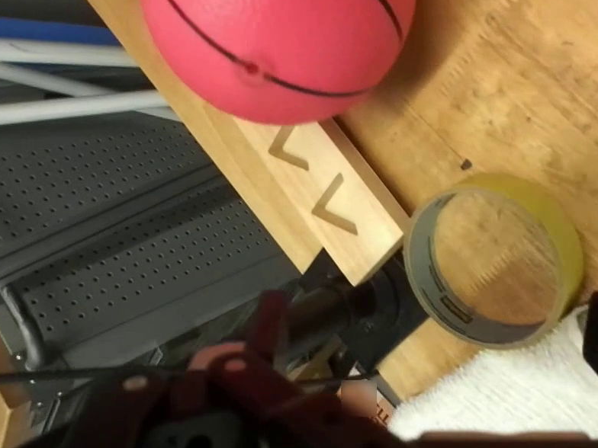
**Give the depth of the yellow tape roll seen at (494, 260) relative to the camera.
A: 0.278 metres
B: 0.165 metres**
A: 0.278 metres

**Figure out whether the basketball seen at (278, 32) or the surface at (374, 248) is nearer the camera.
A: the surface at (374, 248)
B: the basketball seen at (278, 32)**
B: the basketball seen at (278, 32)

**Please tell me the depth of the surface at (567, 33) as seen from the camera.
A: 0.226 metres
B: 0.437 metres**
A: 0.226 metres

**hey which is further back, the surface at (309, 421) or the wooden block seen at (339, 198)
A: the wooden block seen at (339, 198)
B: the surface at (309, 421)**
A: the wooden block seen at (339, 198)

**Checking: how far is the surface at (406, 49) from my camera right now?
A: 0.282 metres
B: 1.524 metres
C: 0.868 metres
D: 0.495 metres**
A: 0.282 metres

**Which one is closer to the lens, the surface at (179, 214) or the surface at (404, 132), in this image?
A: the surface at (404, 132)
B: the surface at (179, 214)**
A: the surface at (404, 132)

**How far is the surface at (383, 334) from me, looking through this camera?
A: 0.173 metres
B: 0.336 metres**
B: 0.336 metres

**need distance the yellow tape roll seen at (494, 260) to the basketball seen at (278, 32)
A: 0.157 metres
B: 0.231 metres
C: 0.106 metres**
A: 0.157 metres

